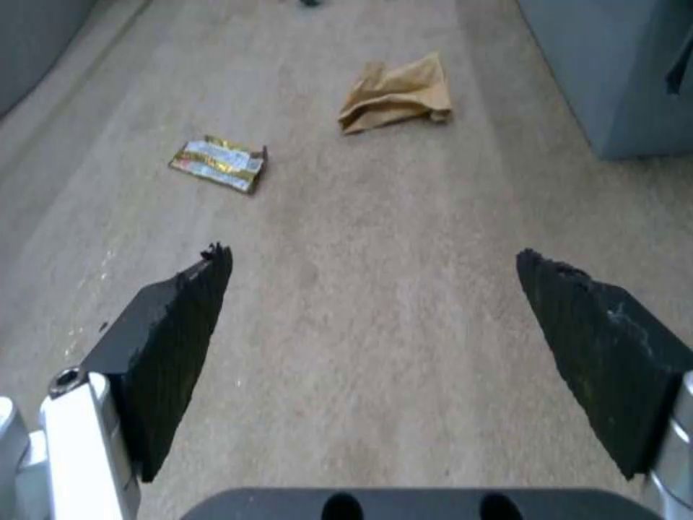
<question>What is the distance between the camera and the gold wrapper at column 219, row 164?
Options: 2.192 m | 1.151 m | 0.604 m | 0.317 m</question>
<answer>0.604 m</answer>
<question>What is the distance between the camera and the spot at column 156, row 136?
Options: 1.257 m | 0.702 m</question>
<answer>0.702 m</answer>
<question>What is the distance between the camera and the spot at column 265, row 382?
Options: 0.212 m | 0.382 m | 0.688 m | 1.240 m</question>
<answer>0.382 m</answer>
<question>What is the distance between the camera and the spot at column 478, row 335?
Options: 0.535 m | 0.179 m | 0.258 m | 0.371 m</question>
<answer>0.371 m</answer>
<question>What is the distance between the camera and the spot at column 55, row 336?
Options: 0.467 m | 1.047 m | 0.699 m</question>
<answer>0.467 m</answer>
